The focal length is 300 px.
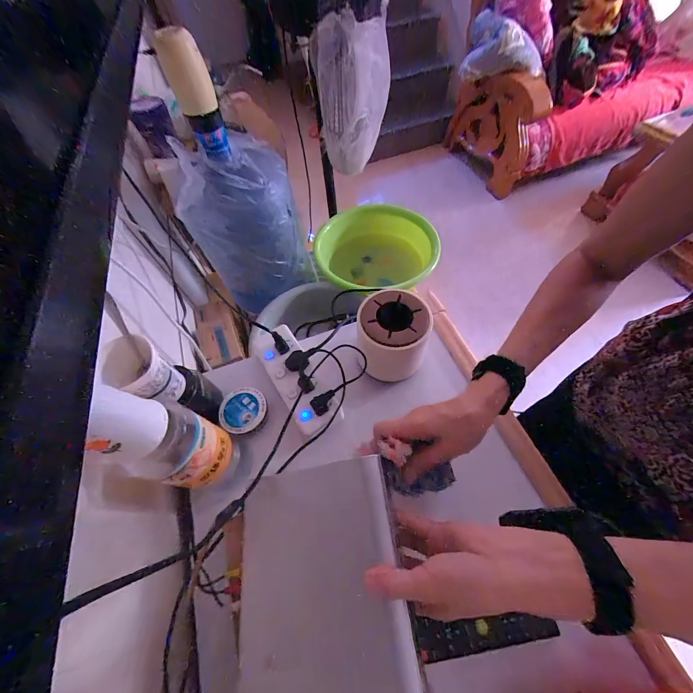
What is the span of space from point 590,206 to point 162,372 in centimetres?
214.5

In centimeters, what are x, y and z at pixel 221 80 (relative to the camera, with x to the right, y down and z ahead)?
(-28.1, -59.9, 66.6)

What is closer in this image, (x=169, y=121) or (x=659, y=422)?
(x=659, y=422)

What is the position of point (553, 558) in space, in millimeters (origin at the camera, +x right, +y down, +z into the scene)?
(153, 157, 219)

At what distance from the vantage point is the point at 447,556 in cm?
24.2

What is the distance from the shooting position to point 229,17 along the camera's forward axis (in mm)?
414

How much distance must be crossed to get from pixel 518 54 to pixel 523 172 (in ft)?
1.872

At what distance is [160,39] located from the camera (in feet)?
1.558

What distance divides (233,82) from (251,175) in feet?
0.895

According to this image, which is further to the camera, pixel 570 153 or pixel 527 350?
pixel 570 153

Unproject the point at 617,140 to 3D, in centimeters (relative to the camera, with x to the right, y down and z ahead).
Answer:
(170.4, -129.1, 185.9)

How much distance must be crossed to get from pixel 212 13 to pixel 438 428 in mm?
641

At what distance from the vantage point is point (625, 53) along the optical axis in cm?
164.3

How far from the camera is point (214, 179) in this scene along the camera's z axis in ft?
1.937

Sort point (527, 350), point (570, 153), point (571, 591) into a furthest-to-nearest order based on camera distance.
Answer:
point (570, 153)
point (527, 350)
point (571, 591)

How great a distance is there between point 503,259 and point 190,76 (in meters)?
2.087

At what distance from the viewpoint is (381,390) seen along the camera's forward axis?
48.1cm

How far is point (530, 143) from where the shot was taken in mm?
1733

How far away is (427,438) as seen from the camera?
308 millimetres

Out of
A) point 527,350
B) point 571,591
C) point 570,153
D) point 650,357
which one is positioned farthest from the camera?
point 570,153

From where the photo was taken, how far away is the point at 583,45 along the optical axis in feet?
5.062

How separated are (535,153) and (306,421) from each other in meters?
2.187

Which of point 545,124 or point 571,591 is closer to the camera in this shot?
point 571,591
